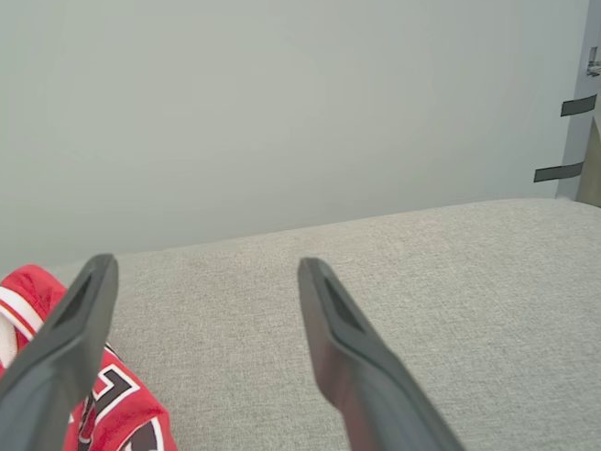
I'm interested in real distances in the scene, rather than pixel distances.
point-to-point distance the spot at x=155, y=194–the spot at x=455, y=341	0.48 meters
point-to-point distance the spot at x=212, y=297–the spot at x=382, y=233	0.18 meters
point-to-point distance the spot at x=505, y=134–the spot at x=105, y=47	0.56 meters
nearer the camera, the spot at x=382, y=233 or the spot at x=105, y=47	the spot at x=382, y=233
closest between the spot at x=505, y=134 and the spot at x=212, y=297	the spot at x=212, y=297
farther item, the spot at x=28, y=364 vs the spot at x=455, y=341	the spot at x=455, y=341
depth to the spot at x=155, y=194	0.66 meters
